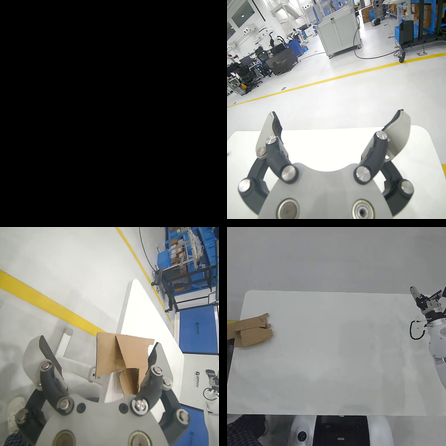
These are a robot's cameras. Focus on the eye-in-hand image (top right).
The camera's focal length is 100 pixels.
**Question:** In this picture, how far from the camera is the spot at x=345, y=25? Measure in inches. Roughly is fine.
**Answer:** 78

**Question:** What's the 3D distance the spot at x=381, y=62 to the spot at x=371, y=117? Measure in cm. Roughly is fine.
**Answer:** 119

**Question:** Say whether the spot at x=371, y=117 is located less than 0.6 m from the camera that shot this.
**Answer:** No

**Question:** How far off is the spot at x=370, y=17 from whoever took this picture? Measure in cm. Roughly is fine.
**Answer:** 394

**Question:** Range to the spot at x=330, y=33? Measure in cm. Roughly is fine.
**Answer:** 209

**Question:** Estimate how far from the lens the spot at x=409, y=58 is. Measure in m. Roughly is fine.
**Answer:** 1.51

